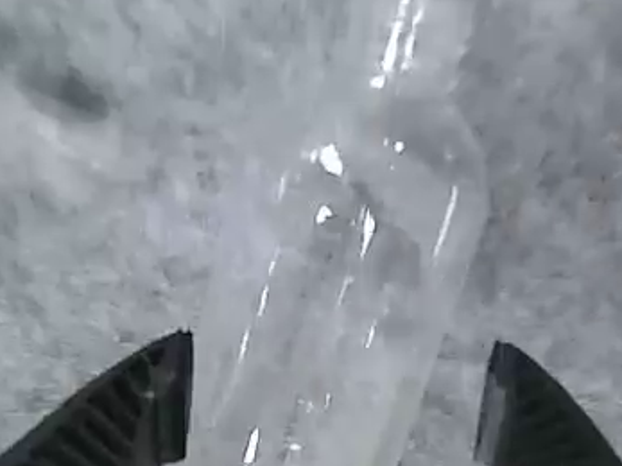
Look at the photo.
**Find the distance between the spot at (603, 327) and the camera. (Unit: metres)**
It's about 0.170 metres away.

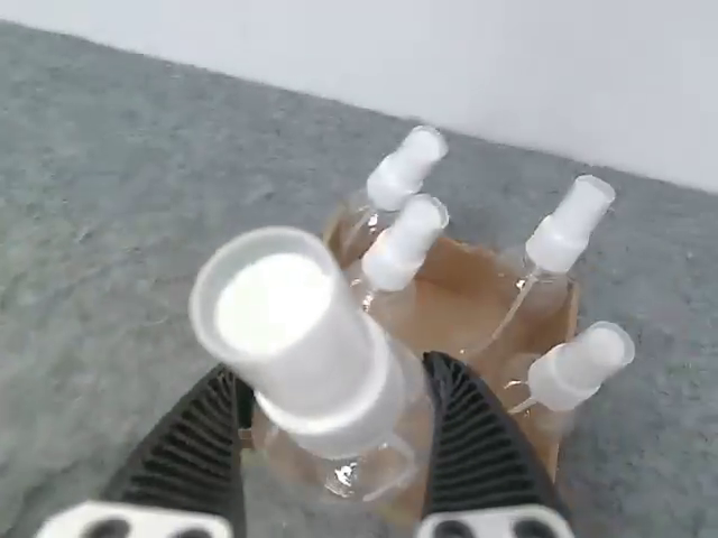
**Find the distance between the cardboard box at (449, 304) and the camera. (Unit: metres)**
It's about 0.418 metres away.

